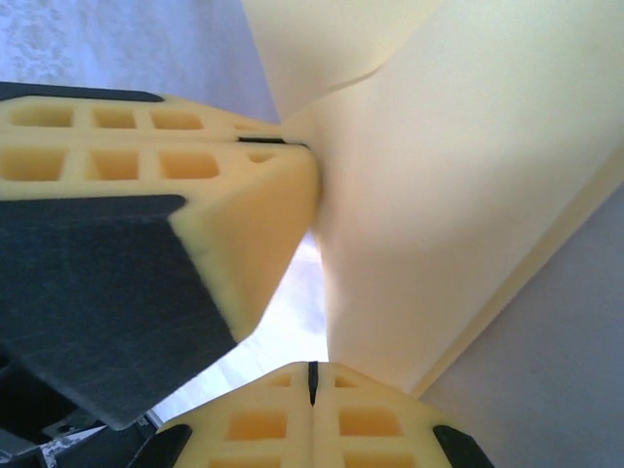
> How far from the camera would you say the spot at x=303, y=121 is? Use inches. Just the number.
3.6
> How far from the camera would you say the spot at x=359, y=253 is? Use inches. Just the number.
3.5
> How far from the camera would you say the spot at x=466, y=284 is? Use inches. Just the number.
2.8
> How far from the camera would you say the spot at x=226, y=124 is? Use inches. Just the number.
3.3
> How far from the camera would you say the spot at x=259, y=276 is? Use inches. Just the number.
2.9
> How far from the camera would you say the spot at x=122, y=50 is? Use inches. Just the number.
6.1
